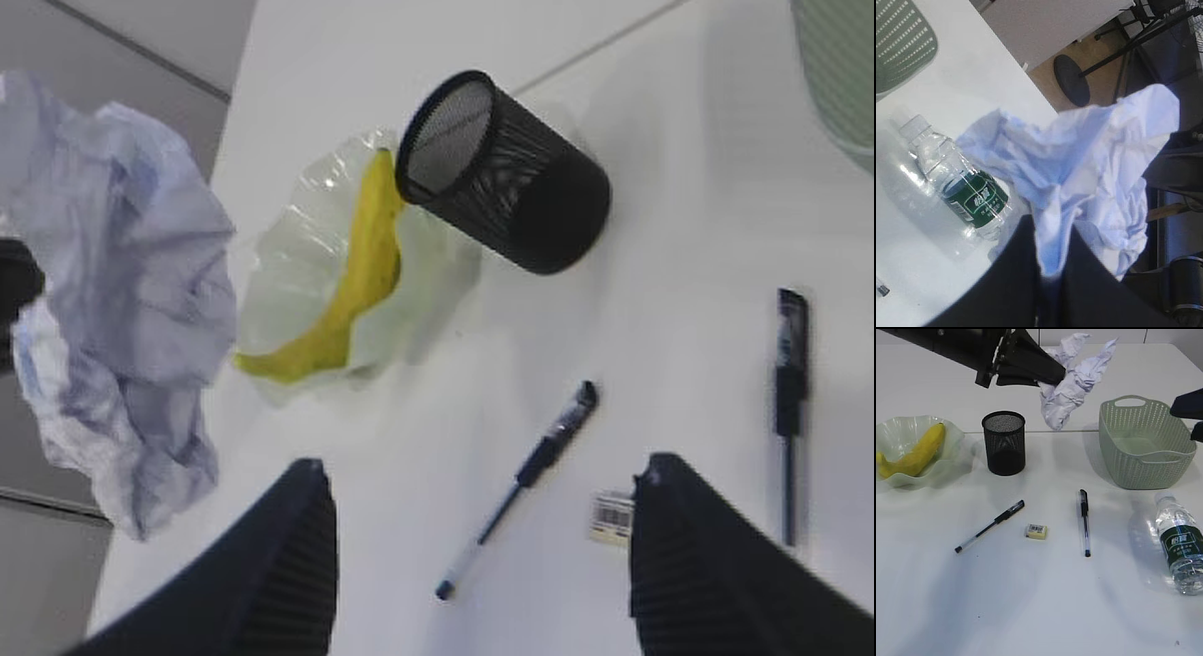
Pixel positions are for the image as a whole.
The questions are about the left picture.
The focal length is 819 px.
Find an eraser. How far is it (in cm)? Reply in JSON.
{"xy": [615, 517], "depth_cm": 40.6}
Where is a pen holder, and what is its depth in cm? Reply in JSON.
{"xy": [508, 180], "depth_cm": 44.6}
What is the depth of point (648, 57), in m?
0.520
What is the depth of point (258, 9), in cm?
114.6
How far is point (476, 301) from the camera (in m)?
0.556
